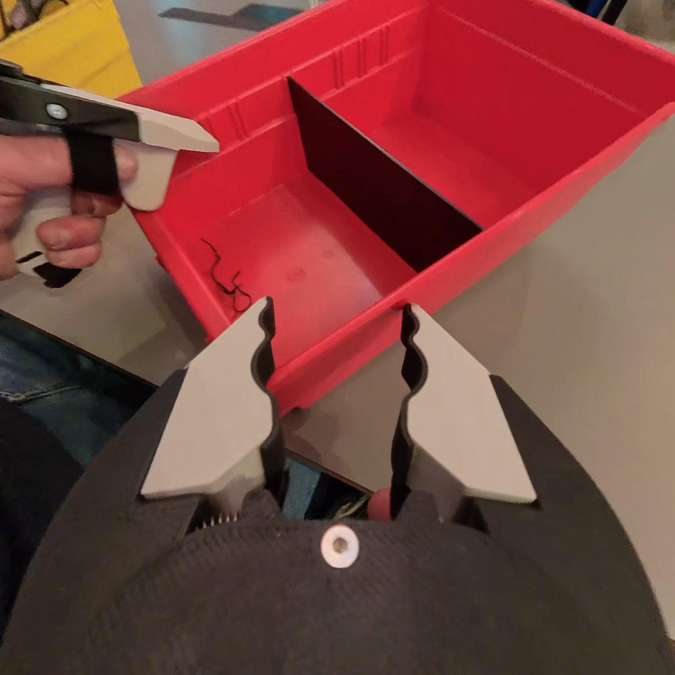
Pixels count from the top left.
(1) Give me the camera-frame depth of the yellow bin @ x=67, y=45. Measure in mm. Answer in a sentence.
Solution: Looking through the camera, the yellow bin @ x=67, y=45 is about 315 mm away.
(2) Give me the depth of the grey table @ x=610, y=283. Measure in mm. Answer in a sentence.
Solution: Looking through the camera, the grey table @ x=610, y=283 is about 252 mm away.
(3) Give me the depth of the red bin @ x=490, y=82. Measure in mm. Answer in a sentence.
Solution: Looking through the camera, the red bin @ x=490, y=82 is about 241 mm away.
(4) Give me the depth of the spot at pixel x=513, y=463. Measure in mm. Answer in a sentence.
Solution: Looking through the camera, the spot at pixel x=513, y=463 is about 67 mm away.
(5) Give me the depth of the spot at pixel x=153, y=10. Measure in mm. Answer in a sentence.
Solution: Looking through the camera, the spot at pixel x=153, y=10 is about 587 mm away.
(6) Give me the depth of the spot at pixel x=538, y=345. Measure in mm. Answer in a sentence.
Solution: Looking through the camera, the spot at pixel x=538, y=345 is about 227 mm away.
